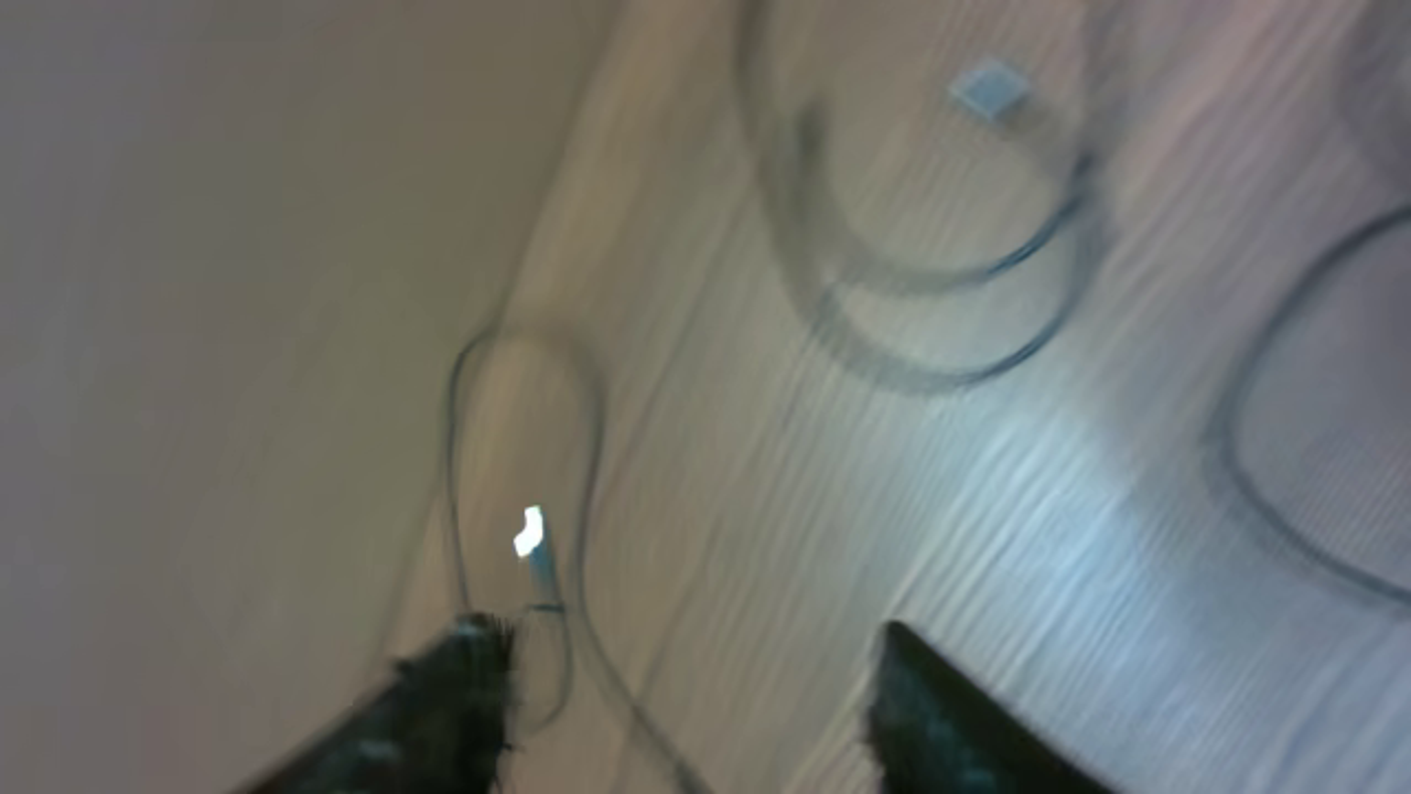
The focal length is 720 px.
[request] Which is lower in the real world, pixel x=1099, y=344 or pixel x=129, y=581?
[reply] Pixel x=1099, y=344.
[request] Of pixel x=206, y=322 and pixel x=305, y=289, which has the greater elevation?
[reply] Pixel x=206, y=322.
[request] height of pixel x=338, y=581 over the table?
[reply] ~2.4 in.
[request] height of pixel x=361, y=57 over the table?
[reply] ~6.6 in.
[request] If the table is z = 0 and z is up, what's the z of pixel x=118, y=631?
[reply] ~8.3 in.
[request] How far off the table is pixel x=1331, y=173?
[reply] ~0.0 in.
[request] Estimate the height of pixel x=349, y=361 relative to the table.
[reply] ~4.4 in.
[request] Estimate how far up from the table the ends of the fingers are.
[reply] ~12.6 in.
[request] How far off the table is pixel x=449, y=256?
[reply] ~2.5 in.
